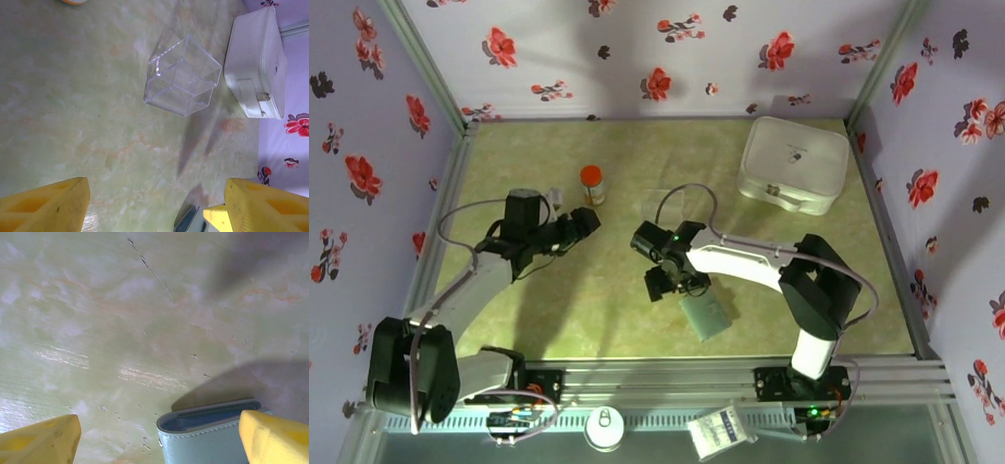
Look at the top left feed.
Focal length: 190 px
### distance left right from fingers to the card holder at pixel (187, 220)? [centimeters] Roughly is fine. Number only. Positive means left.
-5

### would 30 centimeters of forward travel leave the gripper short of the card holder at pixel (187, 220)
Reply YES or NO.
NO

